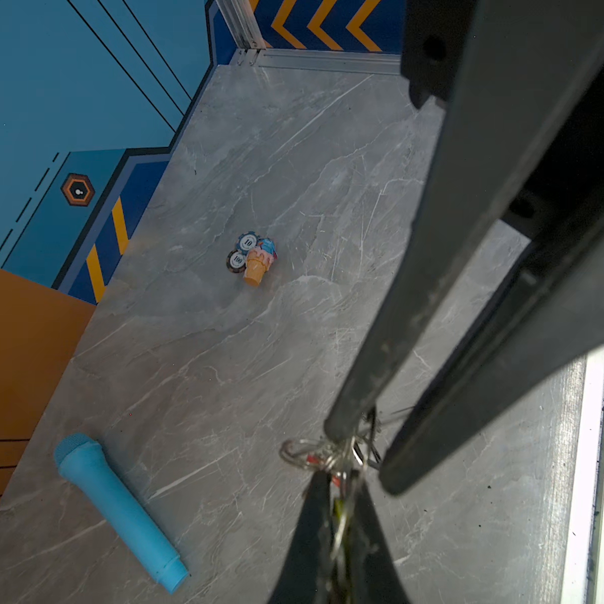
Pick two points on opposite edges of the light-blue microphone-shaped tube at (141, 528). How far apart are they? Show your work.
Actual size ≈ 22.9 cm
Edge pixels: (62, 440), (185, 577)
Size in the image = √((185 - 62)² + (577 - 440)²) = 184 px
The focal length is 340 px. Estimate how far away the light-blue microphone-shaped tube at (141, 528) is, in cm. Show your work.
Distance = focal length · actual size / size in the image = 340 · 22.9 / 184 = 42.3 cm
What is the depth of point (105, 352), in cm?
52.7
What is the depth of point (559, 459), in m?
0.368
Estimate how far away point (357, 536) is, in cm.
6.9
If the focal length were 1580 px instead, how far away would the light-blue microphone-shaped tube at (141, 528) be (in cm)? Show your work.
Distance = focal length · actual size / size in the image = 1580 · 22.9 / 184 = 196.6 cm
